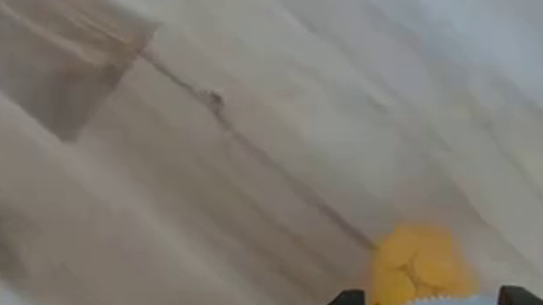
Tell me which of the point at 13,99 and the small orange medicine bottle at pixel 416,270 is more distant from the lens.
Answer:
point at 13,99
How much distance separates the camera from the point at 281,165, in inches? Just the number.
Answer:
6.2
Tell me the distance between the point at 11,126 and the point at 97,8. Measure in inches. Just the number.
Answer:
1.6
Please give distance of the point at 281,165 from the point at 371,244. Measure in inches. Just the number.
Answer:
1.2
Quick one: depth of the point at 51,146, in inches? Just the number.
Answer:
6.8
How far does the small orange medicine bottle at pixel 416,270 sit from the point at 13,99, in inches? Just the number.
Answer:
4.8
